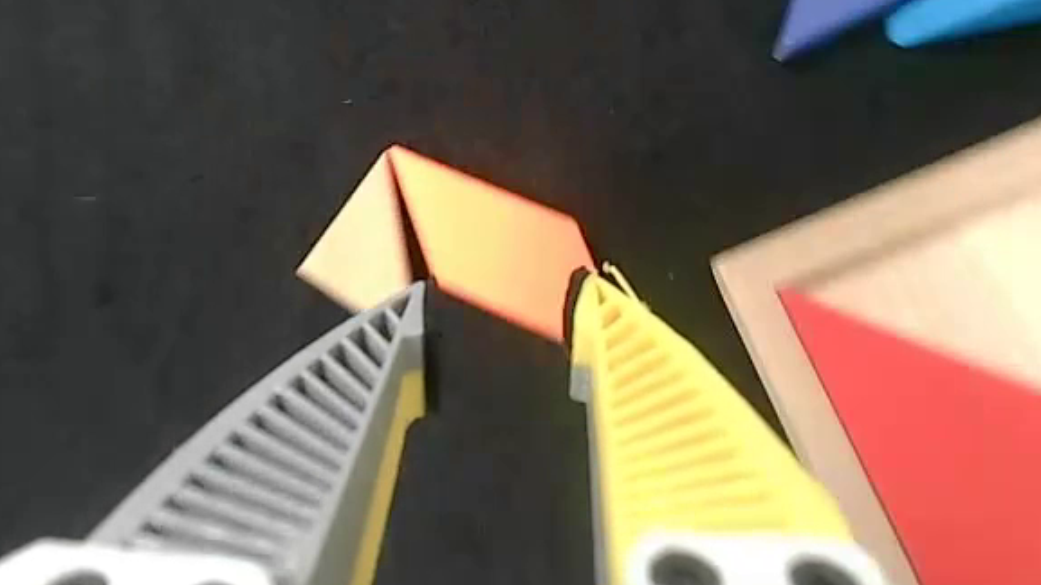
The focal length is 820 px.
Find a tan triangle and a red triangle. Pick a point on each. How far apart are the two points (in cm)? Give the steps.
Tan triangle: pixel (358, 264), depth ≈ 19.4 cm
Red triangle: pixel (964, 450), depth ≈ 17.0 cm
Difference across the image ≈ 13.4 cm
Depth difference = 19.4 - 17.0 = 2.4 cm
Total distance = √(difference across the image² + depth difference²) = √(13.4² + 2.4²) = 13.6 cm
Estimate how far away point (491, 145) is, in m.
0.202
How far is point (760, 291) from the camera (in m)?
0.184
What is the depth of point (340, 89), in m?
0.210
